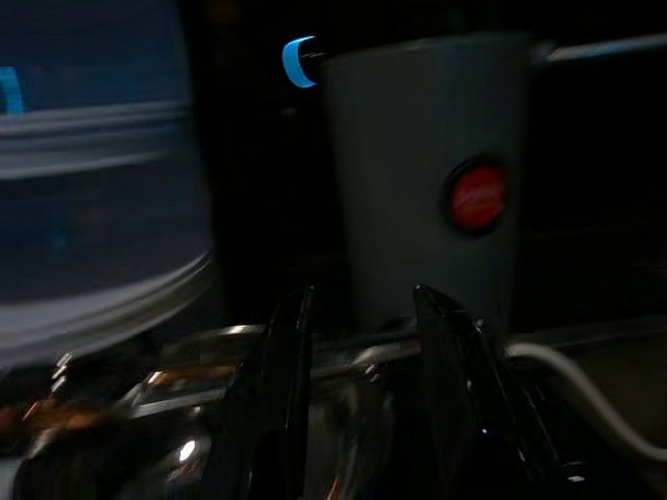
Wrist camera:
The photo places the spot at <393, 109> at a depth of 21.3 cm.
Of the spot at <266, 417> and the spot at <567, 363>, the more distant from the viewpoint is the spot at <567, 363>.
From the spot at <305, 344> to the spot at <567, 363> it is 33.8 cm.
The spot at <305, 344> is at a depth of 8.1 cm.
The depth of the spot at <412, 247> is 23.7 cm.
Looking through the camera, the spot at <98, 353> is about 23.3 cm away.
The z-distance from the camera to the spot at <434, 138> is 21.3 cm.
